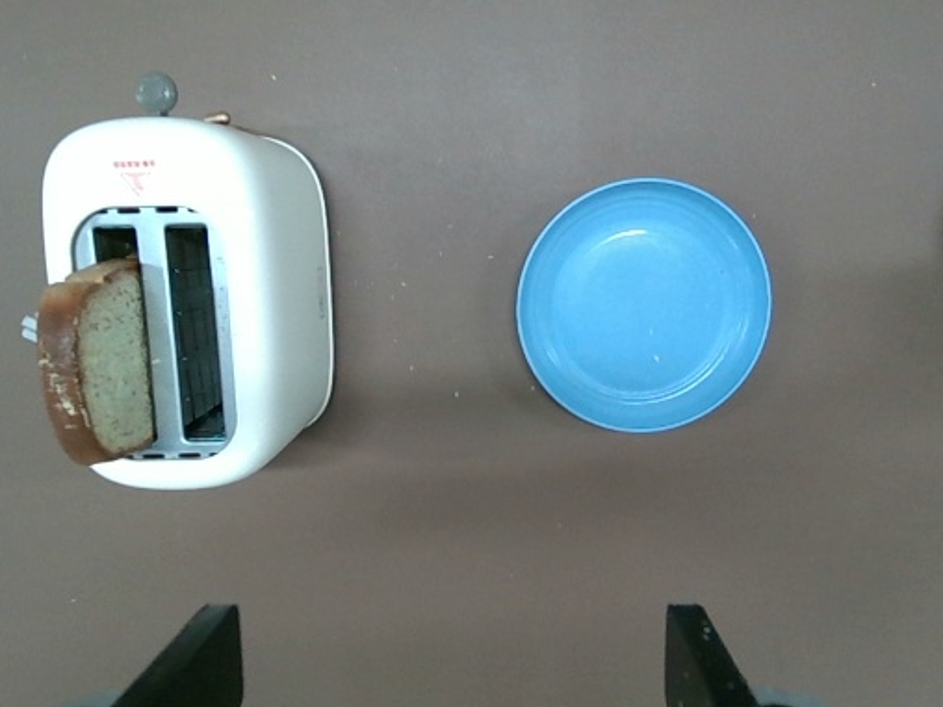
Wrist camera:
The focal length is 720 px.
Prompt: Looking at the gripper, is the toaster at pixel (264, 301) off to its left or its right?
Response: left

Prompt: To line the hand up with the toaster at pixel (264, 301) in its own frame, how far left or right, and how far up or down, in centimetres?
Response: left by 13.1, up by 6.6

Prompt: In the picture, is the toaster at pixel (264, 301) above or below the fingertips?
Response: above

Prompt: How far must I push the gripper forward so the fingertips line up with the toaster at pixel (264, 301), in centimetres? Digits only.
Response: 26.8

